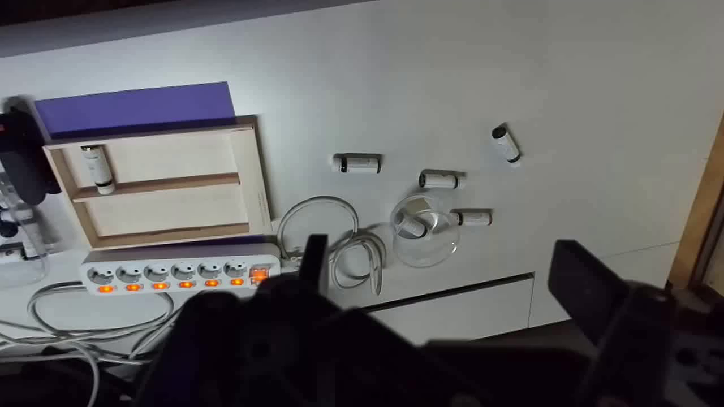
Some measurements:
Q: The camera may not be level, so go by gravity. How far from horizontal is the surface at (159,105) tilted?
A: 0 deg
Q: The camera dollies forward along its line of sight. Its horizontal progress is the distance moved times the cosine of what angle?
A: 59 deg
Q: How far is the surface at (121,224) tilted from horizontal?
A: 0 deg
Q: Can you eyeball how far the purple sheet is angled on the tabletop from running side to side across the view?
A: 3 deg
